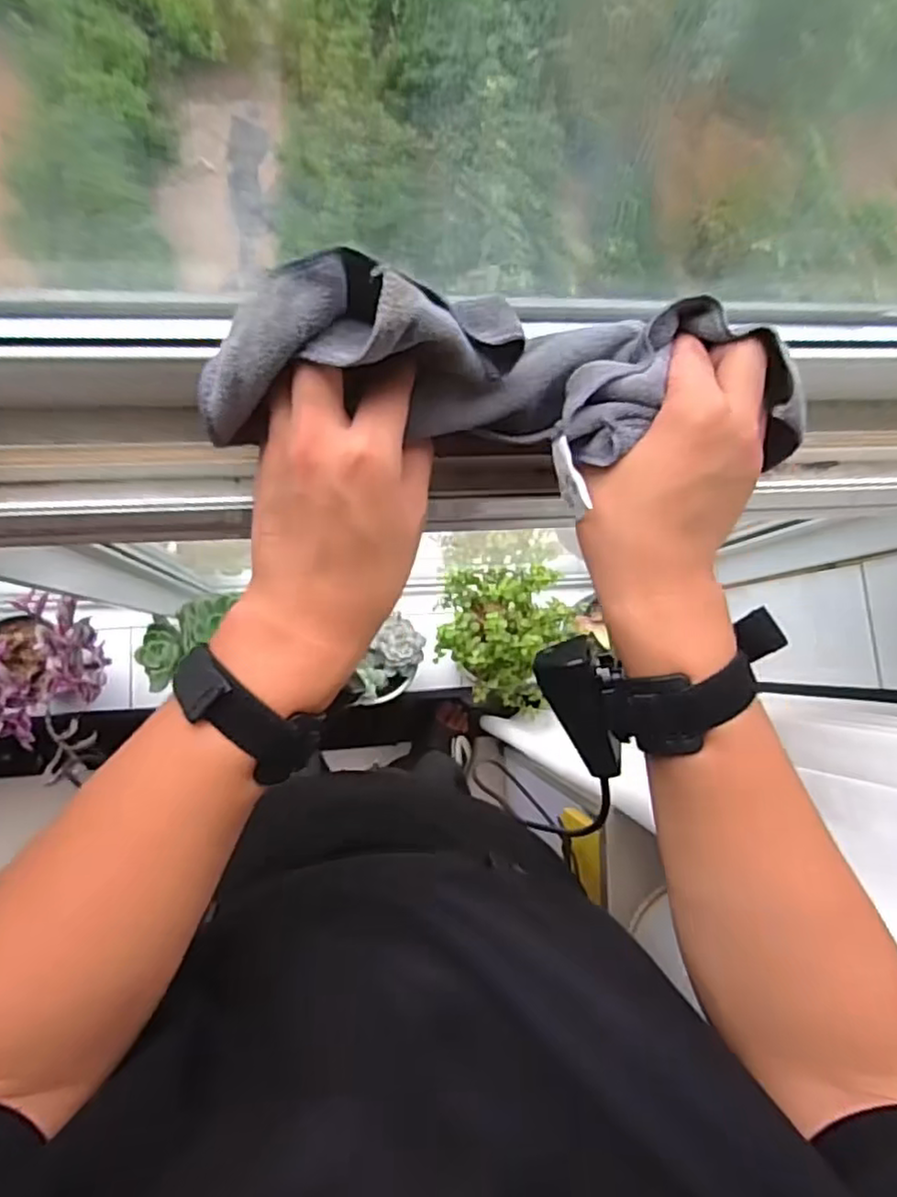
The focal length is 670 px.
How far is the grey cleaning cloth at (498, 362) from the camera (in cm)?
30.0
